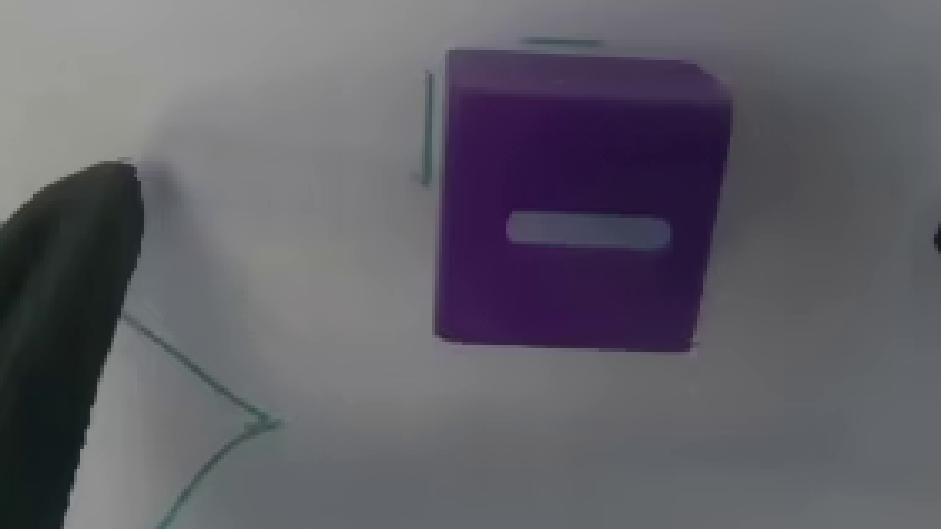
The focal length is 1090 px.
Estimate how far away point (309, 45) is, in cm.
12.2
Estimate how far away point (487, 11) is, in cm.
12.1
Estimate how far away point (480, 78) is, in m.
0.11
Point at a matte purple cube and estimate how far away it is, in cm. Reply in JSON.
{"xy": [584, 132], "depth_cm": 11.1}
